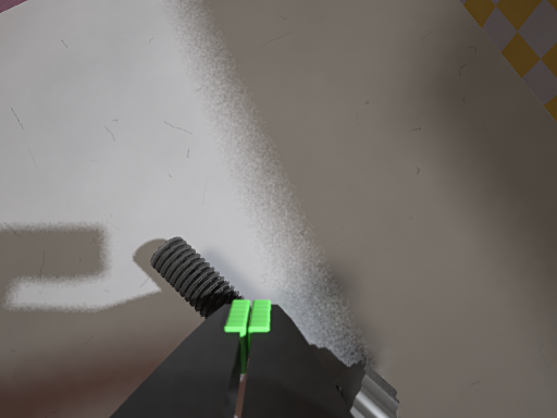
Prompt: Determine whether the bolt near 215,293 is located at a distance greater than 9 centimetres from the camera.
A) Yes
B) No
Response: A) Yes

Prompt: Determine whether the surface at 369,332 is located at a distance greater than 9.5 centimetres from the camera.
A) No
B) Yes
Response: B) Yes

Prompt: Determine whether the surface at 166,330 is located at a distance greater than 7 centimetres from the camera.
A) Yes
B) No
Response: A) Yes

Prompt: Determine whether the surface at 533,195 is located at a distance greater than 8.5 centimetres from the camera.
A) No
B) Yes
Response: B) Yes

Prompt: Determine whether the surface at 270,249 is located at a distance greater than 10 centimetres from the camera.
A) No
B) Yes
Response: B) Yes

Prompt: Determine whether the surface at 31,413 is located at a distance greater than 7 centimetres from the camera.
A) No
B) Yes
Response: B) Yes

